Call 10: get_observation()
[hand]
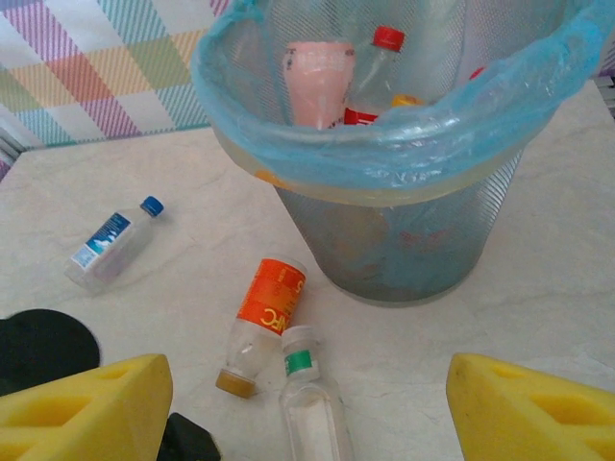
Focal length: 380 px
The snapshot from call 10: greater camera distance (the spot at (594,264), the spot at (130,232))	the spot at (130,232)
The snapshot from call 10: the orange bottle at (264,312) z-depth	409 millimeters
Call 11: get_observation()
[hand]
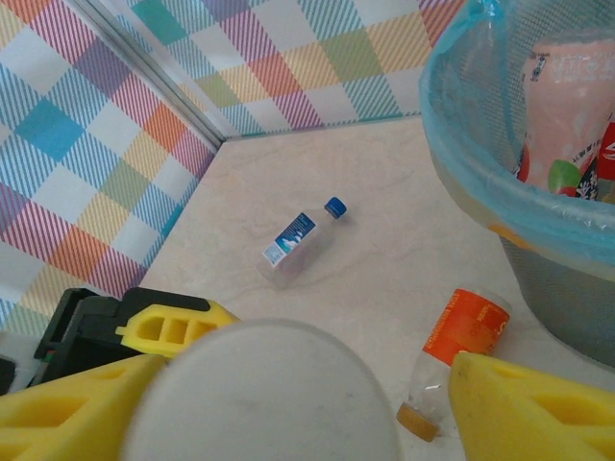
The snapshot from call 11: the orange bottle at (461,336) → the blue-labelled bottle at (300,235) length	270 millimeters
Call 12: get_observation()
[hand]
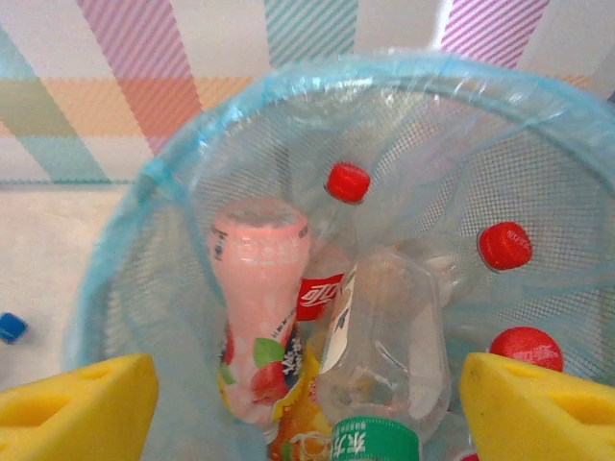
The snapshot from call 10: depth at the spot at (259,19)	331 millimeters
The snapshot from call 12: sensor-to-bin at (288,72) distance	215 millimeters
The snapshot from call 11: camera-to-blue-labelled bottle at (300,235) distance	562 millimeters
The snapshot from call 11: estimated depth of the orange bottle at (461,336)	366 millimeters
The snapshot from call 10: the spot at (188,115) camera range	740 millimeters
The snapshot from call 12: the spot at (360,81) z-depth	222 millimeters
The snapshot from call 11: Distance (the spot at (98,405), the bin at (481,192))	188 millimeters
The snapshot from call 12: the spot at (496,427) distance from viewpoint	78 millimeters
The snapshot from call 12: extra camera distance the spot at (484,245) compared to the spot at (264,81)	34 millimeters
